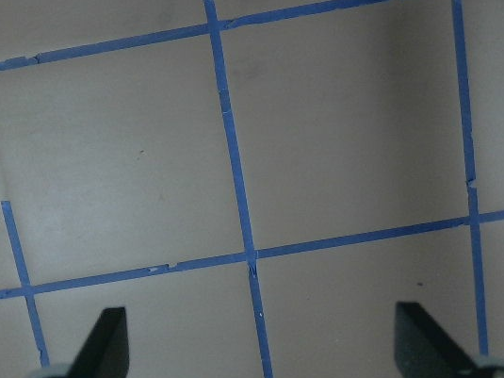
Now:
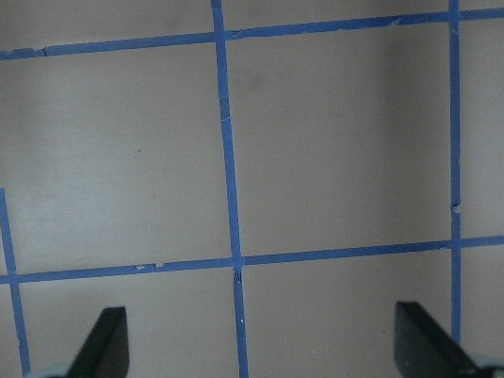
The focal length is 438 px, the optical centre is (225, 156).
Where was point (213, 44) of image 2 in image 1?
[207, 36]
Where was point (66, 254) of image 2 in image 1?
[78, 262]
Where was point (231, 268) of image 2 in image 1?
[245, 262]
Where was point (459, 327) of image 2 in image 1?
[484, 306]
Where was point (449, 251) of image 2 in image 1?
[468, 227]
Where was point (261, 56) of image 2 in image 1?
[257, 43]
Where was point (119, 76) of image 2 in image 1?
[114, 78]
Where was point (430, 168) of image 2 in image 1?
[441, 144]
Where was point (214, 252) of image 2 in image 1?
[226, 247]
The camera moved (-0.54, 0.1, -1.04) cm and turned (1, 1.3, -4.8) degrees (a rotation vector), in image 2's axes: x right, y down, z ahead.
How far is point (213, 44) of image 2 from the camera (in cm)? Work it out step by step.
Match in image 1: (207, 36)
Lens distortion: small
Corrected for the turn = (207, 36) rotated by (-1, -1.3, 4.8) degrees = (207, 43)
Parallax in x = 207 - 213 = -6 px, too small to triangulate
Depth ≈ 44.7 cm
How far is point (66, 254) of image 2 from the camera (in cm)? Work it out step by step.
Match in image 1: (78, 262)
Lens distortion: small
Corrected for the turn = (78, 262) rotated by (-1, -1.3, 4.8) degrees = (57, 258)
Parallax in x = 57 - 66 = -9 px, too small to triangulate
Depth ≈ 47.8 cm
